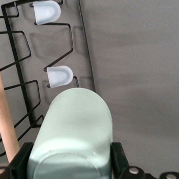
From the viewpoint, the surface at (31, 104) is farther than the cup at (74, 130) by approximately twenty-four centimetres.
The depth of the surface at (77, 36) is thirty-three centimetres.
Measured from the camera, the surface at (124, 44) is thirty-three centimetres away.
From where the picture was taken, the surface at (6, 39) is about thirty-four centimetres away.
Given the surface at (135, 102) and the surface at (167, 1), the farther one from the lens is the surface at (135, 102).
Seen from the camera, the surface at (161, 144) lies at a depth of thirty-seven centimetres.
